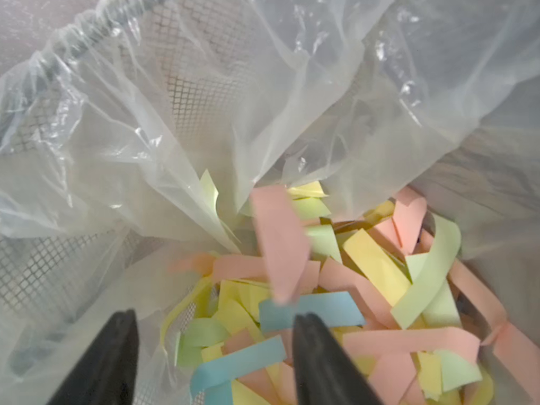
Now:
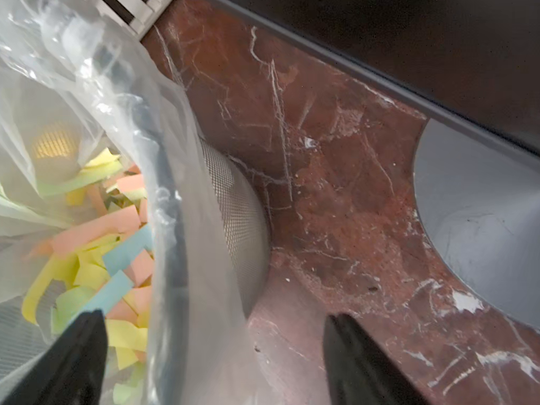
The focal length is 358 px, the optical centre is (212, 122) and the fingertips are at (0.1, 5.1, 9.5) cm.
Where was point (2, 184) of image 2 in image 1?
[215, 186]
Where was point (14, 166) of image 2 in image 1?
[231, 165]
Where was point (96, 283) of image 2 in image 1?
[233, 328]
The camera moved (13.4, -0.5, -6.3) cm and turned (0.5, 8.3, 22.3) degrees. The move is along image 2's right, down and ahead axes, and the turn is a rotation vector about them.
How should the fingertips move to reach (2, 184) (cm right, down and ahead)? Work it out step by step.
In image 1: (215, 186)
Lens distortion: small
With the camera's turn undone = (215, 186) rotated by (-0.5, -8.3, -22.3) degrees = (189, 193)
Disparity in x = 189 - 2 = 187 px
Pixels from centre = 189 - 212 = -23 px
Depth = (focal length * move right - pixels from centre * move ahead) / disparity = (358 * 13.4 - (-23) * (-6.3)) / 187 = (4797.2 - 144.9) / 187 = 4652.3 / 187 = 24.9 cm
Right of the camera ≈ -14.6 cm
Down from the camera ≈ 4.0 cm
From the fingertips = (right, down, depth) - fingertips = (-14.6, 4.0, 24.9) - (0.1, 5.1, 9.5) = (-14.7, -1.1, 15.4) cm
Would the fingertips close on that exact spot? no
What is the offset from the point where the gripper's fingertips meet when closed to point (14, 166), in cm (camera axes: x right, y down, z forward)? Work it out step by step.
In image 1: (231, 165)
Lens distortion: small
With the camera's turn undone = (231, 165) rotated by (-0.5, -8.3, -22.3) degrees = (196, 168)
Disparity in x = 196 - 14 = 182 px
Pixels from centre = 196 - 212 = -16 px
Depth = (focal length * move right - pixels from centre * move ahead) / disparity = (358 * 13.4 - (-16) * (-6.3)) / 182 = (4797.2 - 100.8) / 182 = 4696.4 / 182 = 25.8 cm
Right of the camera ≈ -14.2 cm
Down from the camera ≈ 3.0 cm
From the fingertips = (right, down, depth) - fingertips = (-14.2, 3.0, 25.8) - (0.1, 5.1, 9.5) = (-14.3, -2.1, 16.3) cm
Would the fingertips close on that exact spot? no
